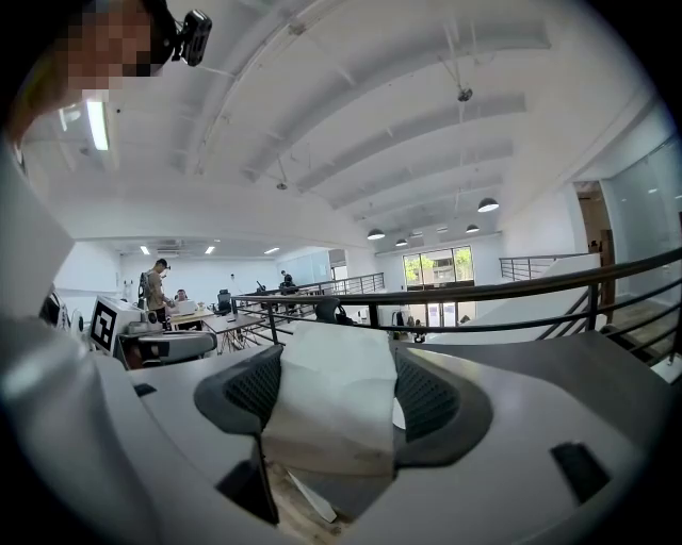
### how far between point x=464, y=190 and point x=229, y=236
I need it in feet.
22.5

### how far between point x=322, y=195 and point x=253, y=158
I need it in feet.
8.7

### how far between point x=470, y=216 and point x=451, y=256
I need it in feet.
6.3

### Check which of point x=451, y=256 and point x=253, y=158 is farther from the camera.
point x=451, y=256

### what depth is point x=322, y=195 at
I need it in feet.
16.6

